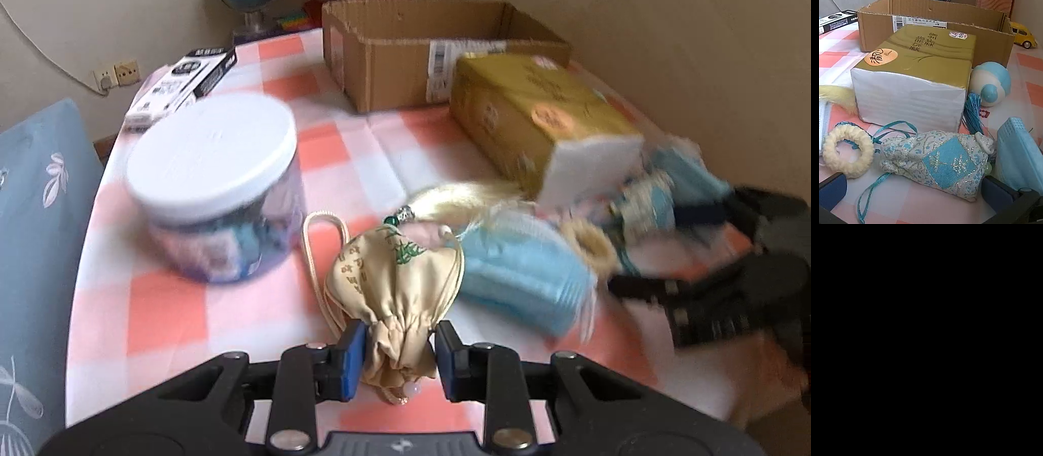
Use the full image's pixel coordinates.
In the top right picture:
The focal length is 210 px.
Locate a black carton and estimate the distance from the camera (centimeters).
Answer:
[829,22], 40.1 centimeters

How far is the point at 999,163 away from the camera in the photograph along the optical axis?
13.5 centimetres

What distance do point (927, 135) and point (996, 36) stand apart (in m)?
0.178

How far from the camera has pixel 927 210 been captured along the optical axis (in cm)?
13.4

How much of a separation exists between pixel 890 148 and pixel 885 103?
0.147 feet

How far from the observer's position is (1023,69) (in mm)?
311

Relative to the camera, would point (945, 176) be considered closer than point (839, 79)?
Yes

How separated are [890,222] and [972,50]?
0.171 m

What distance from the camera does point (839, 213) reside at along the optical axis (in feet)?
0.404

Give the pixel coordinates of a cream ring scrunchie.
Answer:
(848,154)

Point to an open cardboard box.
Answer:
(935, 20)

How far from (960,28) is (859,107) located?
0.165 meters

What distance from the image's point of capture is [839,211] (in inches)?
4.90

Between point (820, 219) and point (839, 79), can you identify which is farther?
point (839, 79)

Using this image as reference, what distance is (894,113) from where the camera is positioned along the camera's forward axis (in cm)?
17.7

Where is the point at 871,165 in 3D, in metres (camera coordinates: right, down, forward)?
(-0.048, 0.043, 0.158)

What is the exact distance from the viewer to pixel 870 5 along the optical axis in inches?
11.69

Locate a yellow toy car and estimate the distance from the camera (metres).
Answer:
[1023, 34], 0.394 metres

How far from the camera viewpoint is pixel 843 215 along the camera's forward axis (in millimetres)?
122

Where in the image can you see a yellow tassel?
[835, 95]

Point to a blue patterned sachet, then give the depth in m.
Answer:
[938, 161], 0.139 m

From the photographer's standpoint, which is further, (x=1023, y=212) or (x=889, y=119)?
(x=889, y=119)

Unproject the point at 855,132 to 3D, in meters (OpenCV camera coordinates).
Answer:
(-0.061, 0.016, 0.161)
